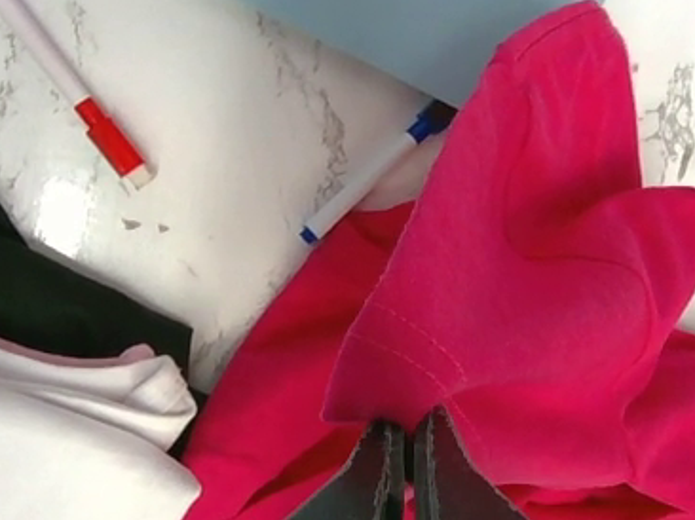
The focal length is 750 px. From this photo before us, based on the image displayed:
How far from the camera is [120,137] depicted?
1.077 feet

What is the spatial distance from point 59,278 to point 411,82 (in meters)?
0.18

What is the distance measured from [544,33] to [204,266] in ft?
0.59

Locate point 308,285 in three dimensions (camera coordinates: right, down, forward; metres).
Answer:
(-0.018, 0.013, 0.358)

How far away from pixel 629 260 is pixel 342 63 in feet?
0.54

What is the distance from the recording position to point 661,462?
1.203 feet

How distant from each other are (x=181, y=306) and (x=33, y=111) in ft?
0.34

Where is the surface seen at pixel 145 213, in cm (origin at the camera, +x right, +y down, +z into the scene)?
(-9.0, -2.0, 34.5)

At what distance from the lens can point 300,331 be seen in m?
0.35

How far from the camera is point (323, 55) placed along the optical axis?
355 mm

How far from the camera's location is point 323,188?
1.192 ft

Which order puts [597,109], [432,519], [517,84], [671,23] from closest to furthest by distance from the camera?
1. [432,519]
2. [517,84]
3. [597,109]
4. [671,23]

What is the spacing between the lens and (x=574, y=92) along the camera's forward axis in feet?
0.96

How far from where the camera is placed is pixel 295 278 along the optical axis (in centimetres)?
36.0

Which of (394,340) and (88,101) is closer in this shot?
(394,340)

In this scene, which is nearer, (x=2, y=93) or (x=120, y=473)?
(x=120, y=473)

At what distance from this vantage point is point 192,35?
34.0 centimetres

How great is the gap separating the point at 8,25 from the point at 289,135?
0.395 ft

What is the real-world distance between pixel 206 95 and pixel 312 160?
0.06 meters

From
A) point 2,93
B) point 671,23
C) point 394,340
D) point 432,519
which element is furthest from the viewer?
point 671,23

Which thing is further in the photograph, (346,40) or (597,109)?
(346,40)

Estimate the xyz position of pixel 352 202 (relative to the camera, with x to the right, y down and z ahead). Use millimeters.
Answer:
(3, -27, 365)

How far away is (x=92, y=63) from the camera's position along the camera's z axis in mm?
333
